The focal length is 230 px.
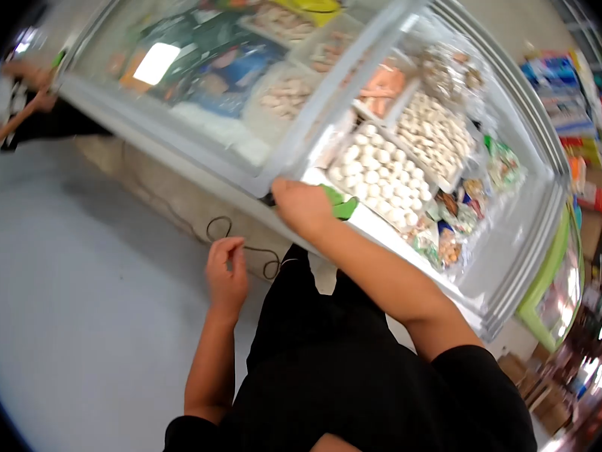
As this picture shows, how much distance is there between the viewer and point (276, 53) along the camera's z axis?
517 millimetres

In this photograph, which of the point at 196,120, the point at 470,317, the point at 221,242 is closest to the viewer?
the point at 221,242

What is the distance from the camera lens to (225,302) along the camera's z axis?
0.33 metres

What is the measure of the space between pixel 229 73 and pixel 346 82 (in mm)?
351

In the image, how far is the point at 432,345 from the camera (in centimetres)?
22.6

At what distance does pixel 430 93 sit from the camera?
19.19 inches

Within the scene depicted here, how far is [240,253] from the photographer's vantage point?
0.37 meters

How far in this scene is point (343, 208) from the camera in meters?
0.40

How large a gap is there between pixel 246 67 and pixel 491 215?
1.06m

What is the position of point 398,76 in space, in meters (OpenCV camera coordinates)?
(0.272, -0.429, 0.511)

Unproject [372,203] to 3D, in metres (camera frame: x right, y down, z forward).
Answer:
(0.176, -0.056, 0.552)

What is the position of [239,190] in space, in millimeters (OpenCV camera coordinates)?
(-107, -62, 390)

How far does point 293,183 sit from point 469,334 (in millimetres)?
346

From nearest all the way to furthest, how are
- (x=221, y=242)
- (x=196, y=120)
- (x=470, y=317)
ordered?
(x=221, y=242) → (x=196, y=120) → (x=470, y=317)

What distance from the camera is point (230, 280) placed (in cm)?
33.3

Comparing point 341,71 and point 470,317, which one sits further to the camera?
point 470,317

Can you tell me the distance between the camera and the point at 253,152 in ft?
1.53

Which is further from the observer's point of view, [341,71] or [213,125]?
[213,125]

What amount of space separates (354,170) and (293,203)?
23.7cm

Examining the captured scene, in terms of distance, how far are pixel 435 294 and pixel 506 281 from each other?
617mm

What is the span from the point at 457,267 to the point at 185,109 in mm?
1099

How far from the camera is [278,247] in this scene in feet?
4.35

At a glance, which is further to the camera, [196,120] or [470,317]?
[470,317]
